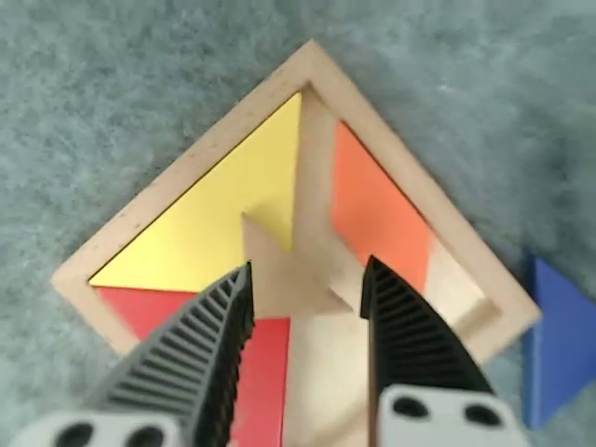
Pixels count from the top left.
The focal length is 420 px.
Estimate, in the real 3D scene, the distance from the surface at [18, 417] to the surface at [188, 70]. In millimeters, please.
About 151 mm.
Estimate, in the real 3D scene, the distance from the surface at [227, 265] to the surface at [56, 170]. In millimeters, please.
About 71 mm.
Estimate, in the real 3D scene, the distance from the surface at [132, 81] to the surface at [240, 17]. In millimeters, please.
About 44 mm.
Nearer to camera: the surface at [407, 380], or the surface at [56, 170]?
The surface at [407, 380].
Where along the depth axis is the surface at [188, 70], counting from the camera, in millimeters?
About 147 mm.
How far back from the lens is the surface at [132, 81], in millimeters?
About 148 mm.
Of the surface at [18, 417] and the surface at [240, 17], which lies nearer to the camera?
The surface at [240, 17].
